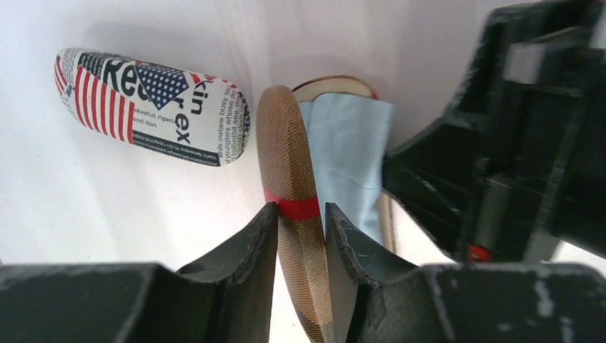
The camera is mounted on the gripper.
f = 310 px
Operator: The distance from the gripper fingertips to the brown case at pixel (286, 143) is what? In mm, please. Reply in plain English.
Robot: Right now, the brown case at pixel (286, 143) is 34 millimeters from the gripper tips.
